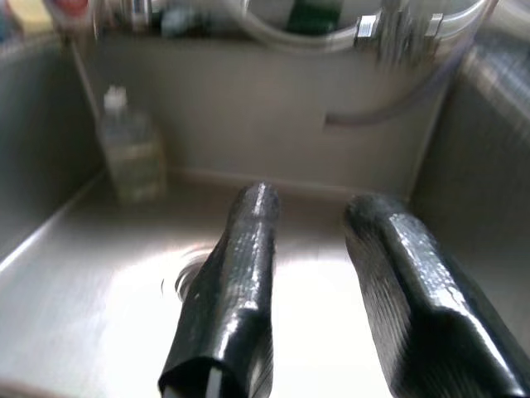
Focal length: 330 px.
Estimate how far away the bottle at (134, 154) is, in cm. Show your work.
Actual size ≈ 17.4 cm
Opposite edges: (115, 87), (147, 200)
Size in the image = √((147 − 115)² + (200 − 87)²) = 117 px
Distance = focal length × actual size ÷ size in the image = 330 × 17.4 ÷ 117 = 49.1 cm
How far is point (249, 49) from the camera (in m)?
0.416
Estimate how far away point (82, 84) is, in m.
0.493
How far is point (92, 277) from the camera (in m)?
0.402
